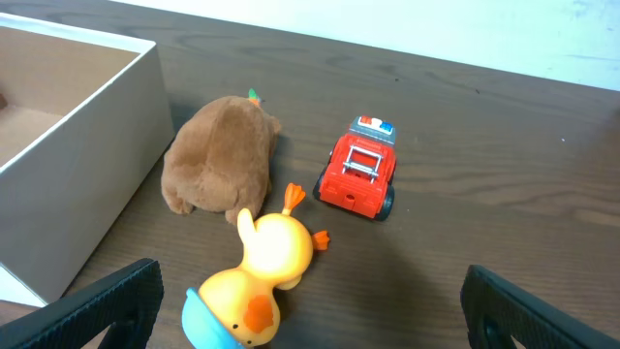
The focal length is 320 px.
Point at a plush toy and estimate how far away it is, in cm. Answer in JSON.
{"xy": [216, 159], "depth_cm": 23.0}
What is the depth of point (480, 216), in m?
0.312
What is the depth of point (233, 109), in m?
0.247
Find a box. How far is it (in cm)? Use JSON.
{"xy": [87, 134], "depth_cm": 20.4}
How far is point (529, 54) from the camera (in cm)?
55.2
